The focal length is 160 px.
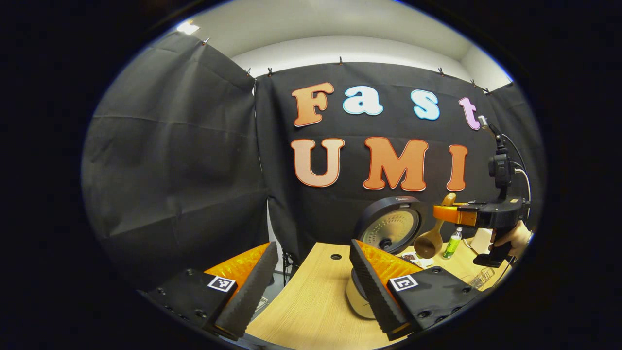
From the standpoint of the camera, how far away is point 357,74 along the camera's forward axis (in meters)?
0.77

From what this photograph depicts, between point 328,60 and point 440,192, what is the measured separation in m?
1.26

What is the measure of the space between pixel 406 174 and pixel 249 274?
86.3 centimetres

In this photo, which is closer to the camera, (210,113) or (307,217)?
(210,113)

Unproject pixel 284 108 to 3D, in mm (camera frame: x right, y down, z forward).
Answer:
(-180, -534, 959)

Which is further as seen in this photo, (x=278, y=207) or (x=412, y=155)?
(x=278, y=207)

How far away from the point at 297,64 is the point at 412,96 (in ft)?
2.89

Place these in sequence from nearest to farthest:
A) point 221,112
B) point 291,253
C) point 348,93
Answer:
point 221,112, point 348,93, point 291,253

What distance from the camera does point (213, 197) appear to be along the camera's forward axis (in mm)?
624

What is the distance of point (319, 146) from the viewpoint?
2.951ft

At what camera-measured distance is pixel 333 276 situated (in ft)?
1.78

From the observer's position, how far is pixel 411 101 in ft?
2.20

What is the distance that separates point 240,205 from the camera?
81.2cm

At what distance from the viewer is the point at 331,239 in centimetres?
94.2

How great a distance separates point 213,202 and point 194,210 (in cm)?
11.8

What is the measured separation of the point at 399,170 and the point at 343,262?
617 millimetres

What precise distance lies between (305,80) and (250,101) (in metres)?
0.44

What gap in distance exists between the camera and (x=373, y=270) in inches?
3.44

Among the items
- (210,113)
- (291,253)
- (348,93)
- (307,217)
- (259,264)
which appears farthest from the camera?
(291,253)

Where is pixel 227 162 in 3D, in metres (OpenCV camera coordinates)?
(-0.444, -0.090, 0.748)

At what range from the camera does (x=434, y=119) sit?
0.63 m

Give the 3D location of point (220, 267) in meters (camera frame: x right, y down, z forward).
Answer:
(-0.070, 0.079, 0.087)

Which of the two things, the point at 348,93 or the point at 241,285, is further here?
the point at 348,93
